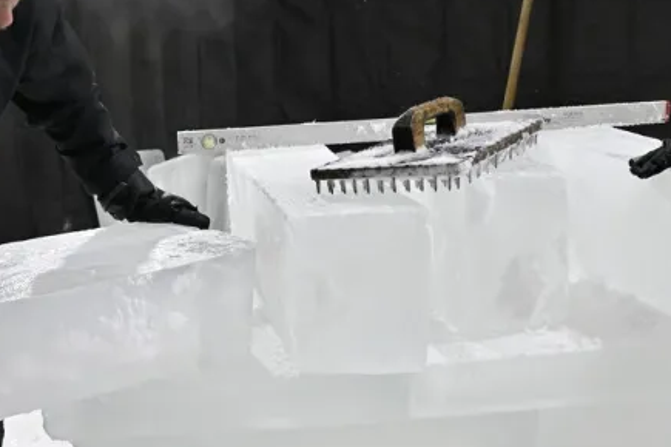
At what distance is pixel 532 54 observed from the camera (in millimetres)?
4215

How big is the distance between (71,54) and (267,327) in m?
0.73

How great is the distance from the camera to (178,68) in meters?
4.17

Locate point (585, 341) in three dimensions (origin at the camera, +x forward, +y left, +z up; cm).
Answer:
(192, -48, -23)

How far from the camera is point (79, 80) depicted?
6.75ft

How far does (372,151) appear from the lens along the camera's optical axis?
6.70ft

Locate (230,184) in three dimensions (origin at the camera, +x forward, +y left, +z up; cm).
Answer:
(228, 26, 9)

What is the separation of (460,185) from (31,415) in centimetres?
202

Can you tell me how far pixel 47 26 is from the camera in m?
1.96

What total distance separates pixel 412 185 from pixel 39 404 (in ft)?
2.70

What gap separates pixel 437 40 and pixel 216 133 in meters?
1.44

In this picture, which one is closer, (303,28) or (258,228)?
(258,228)

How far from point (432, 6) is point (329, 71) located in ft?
1.62

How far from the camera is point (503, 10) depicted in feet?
13.7

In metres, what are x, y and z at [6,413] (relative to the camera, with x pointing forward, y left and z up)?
(1.56, 0.57, -0.33)

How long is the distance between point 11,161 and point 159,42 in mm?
845

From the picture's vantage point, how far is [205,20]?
4134 millimetres

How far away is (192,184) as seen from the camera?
292 centimetres

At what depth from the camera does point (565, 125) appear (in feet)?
11.1
